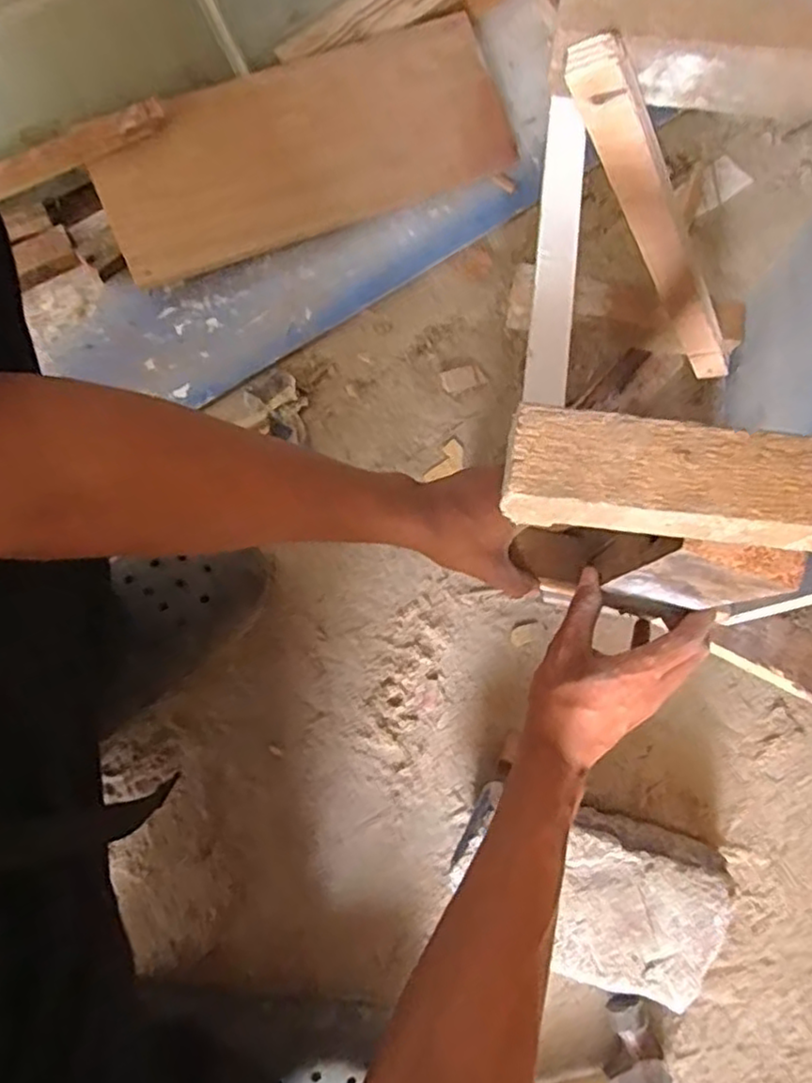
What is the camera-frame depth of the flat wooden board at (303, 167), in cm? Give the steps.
Opposite edges: (104, 211), (495, 82)
Real size across the view ≈ 39.1 cm
Size in the image = √((495 − 104)² + (211 − 82)²) = 412 px
Focal length ≈ 680 px
Distance from the camera = focal length × real size / size in the image = 680 × 39.1 / 412 = 64.5 cm
